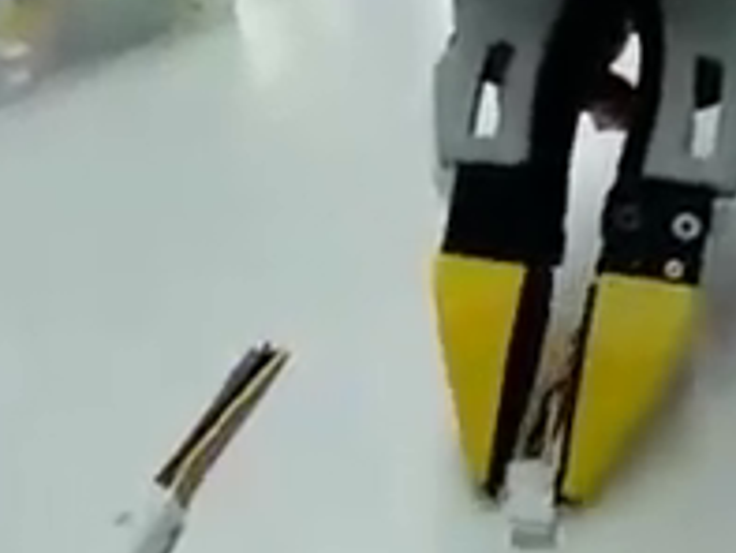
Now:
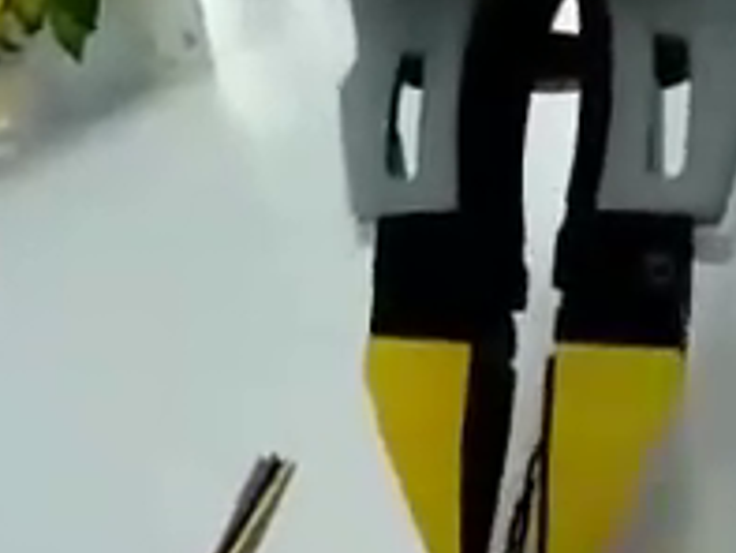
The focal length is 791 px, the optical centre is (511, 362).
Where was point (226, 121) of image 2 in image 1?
[242, 66]
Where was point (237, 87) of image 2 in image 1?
[255, 37]
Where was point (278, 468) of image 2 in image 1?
[270, 357]
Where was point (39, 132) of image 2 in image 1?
[55, 60]
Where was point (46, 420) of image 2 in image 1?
[35, 306]
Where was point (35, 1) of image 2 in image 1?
out of view
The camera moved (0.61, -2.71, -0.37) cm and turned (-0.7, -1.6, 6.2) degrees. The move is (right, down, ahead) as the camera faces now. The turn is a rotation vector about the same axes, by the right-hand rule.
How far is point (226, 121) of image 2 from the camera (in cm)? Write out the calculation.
Same point in image 1: (242, 66)
Lens distortion: too large to triangulate
Depth ≈ 50.8 cm
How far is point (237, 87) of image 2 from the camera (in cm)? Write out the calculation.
Same point in image 1: (255, 37)
Lens distortion: too large to triangulate
Depth ≈ 58.2 cm
